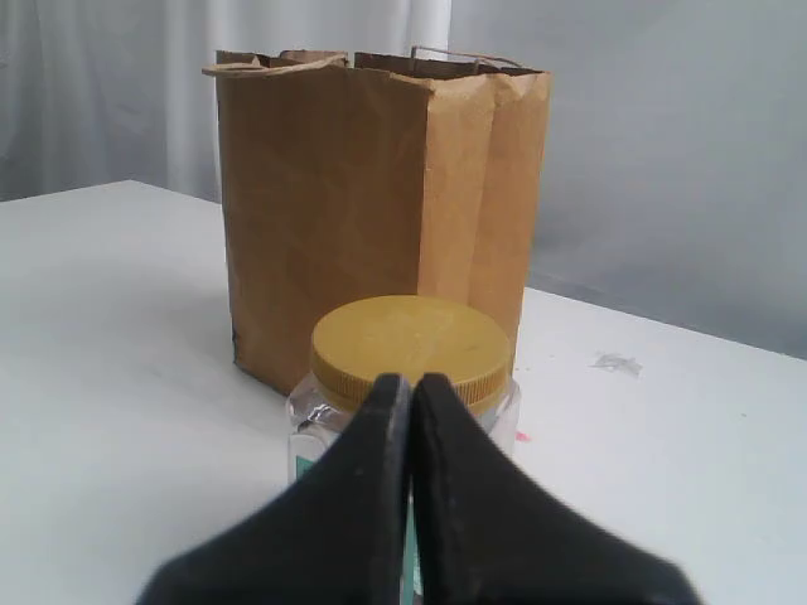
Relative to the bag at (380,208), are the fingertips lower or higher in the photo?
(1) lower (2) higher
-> (1) lower
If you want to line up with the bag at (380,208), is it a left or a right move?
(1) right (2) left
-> (2) left
